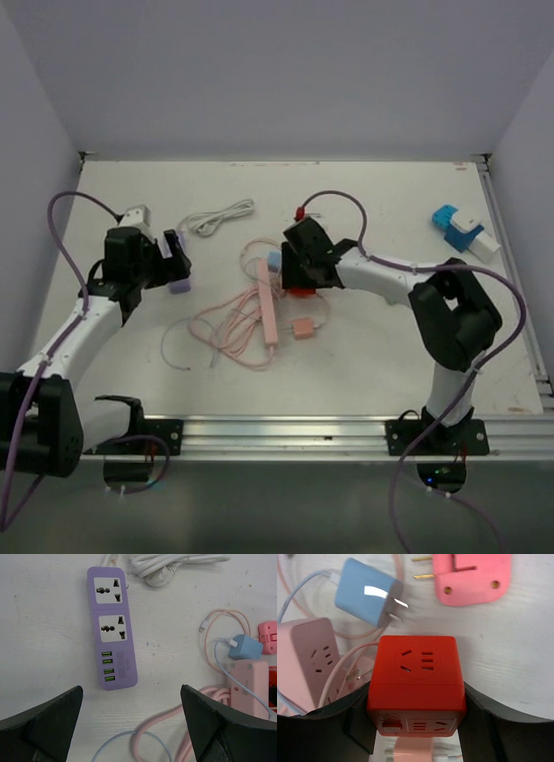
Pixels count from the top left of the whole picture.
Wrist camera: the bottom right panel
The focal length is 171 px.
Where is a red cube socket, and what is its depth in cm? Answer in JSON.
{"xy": [418, 675], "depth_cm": 10.8}
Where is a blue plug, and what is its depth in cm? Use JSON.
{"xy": [366, 592], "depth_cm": 12.9}
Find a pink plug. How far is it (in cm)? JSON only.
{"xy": [471, 574], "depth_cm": 12.6}
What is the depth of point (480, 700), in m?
0.092
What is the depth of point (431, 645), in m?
0.124
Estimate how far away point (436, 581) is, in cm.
13.3
